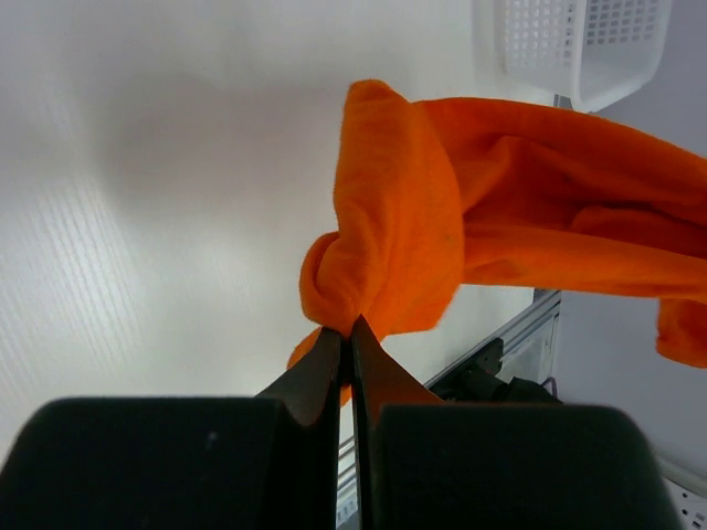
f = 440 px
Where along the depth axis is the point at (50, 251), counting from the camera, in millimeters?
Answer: Close to 278 mm.
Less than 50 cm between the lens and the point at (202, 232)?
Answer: Yes
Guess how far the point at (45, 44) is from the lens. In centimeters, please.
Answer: I'd say 24.8 cm.
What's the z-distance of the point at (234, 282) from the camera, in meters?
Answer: It's roughly 0.373 m from the lens.
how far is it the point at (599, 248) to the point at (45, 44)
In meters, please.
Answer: About 0.328 m, straight-line.
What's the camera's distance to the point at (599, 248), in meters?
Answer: The point at (599, 248) sits about 0.221 m away.
